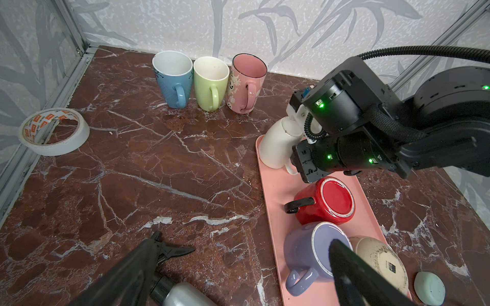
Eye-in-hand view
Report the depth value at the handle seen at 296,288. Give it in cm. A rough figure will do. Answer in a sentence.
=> Relative to the camera, the handle seen at 296,288 sits at a depth of 26cm.
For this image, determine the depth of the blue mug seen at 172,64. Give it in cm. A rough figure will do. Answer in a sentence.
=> The distance between the lens and the blue mug seen at 172,64 is 41cm.
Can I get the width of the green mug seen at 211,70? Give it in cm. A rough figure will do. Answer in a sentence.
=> The green mug seen at 211,70 measures 8cm across.
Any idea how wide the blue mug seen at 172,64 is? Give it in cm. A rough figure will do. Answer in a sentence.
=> In reality, the blue mug seen at 172,64 is 7cm wide.
